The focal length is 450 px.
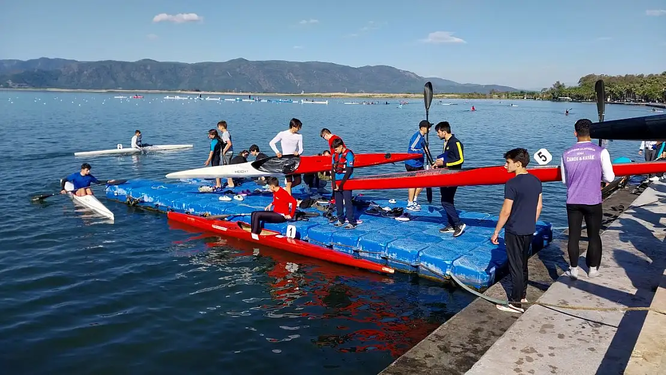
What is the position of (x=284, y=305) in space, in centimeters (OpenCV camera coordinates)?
(-107, 259, 987)

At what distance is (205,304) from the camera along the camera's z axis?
10.1 meters

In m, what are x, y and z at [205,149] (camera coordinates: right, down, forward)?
(-10.60, -3.14, 37.38)

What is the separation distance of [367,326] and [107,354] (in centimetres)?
482

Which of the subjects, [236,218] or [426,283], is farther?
[236,218]

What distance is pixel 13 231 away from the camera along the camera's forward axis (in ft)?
49.0

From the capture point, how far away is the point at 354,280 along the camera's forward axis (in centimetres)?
1092

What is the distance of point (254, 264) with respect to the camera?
12.2m

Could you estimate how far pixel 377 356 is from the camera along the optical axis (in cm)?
777

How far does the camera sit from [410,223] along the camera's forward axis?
12.8m

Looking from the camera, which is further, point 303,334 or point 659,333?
point 303,334

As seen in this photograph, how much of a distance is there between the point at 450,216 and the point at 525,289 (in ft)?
14.0

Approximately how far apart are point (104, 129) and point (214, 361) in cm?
5356

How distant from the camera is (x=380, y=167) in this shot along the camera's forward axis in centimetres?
2777

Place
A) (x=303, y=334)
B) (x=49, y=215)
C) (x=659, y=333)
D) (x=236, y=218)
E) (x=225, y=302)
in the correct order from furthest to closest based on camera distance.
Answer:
(x=49, y=215) → (x=236, y=218) → (x=225, y=302) → (x=303, y=334) → (x=659, y=333)

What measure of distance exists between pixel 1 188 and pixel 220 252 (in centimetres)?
1459

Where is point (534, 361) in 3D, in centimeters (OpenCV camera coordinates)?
(247, 212, 549)

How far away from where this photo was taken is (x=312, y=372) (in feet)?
24.2

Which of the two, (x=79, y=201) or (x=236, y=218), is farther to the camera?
(x=79, y=201)

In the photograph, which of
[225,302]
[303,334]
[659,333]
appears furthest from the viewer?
[225,302]

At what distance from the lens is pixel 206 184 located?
19219mm

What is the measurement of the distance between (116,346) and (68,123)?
61660 millimetres

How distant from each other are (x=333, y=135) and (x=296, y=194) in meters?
4.39
